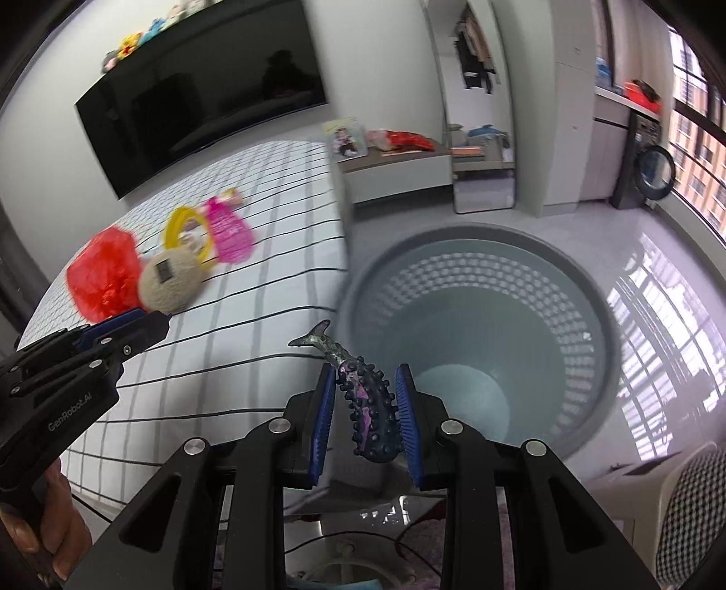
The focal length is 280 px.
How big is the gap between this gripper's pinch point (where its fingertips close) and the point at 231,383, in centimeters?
10.8

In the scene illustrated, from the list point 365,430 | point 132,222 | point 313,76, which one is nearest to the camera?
point 365,430

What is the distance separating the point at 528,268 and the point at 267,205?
0.341m

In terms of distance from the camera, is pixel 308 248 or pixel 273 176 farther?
pixel 273 176

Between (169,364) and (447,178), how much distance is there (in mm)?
1506

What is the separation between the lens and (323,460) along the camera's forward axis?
0.075 m

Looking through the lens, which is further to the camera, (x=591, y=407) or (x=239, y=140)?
(x=239, y=140)

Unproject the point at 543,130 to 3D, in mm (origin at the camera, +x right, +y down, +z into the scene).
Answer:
(938, -941, 1015)

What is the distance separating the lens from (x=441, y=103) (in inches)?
46.90

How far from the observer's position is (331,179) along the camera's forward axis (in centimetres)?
35.9

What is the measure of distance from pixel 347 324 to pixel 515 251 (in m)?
0.212

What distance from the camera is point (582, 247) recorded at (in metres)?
1.182

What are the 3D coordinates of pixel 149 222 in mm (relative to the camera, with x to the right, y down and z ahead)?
(-490, -199, 473)

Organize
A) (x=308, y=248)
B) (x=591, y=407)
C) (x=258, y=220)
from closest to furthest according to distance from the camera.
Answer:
(x=591, y=407), (x=308, y=248), (x=258, y=220)

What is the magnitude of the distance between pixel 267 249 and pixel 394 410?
0.729 feet

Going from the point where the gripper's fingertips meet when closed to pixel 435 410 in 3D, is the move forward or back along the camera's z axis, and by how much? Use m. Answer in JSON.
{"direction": "back", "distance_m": 0.042}

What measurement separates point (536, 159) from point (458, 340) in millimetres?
1437

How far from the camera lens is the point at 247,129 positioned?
3.795 ft

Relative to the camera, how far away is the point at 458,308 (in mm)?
363

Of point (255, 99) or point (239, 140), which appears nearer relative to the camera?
point (255, 99)

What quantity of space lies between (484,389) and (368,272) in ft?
0.951

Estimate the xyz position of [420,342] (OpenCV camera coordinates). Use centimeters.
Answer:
(8.0, 4.7, 39.3)

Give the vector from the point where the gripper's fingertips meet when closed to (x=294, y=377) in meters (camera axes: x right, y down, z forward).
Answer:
(-0.049, 0.010, 0.055)

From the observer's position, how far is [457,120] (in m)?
1.155

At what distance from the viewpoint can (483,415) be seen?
0.385 metres

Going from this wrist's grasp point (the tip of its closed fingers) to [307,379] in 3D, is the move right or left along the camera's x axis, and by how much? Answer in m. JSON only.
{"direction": "left", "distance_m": 0.042}

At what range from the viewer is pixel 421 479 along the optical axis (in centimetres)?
6.3
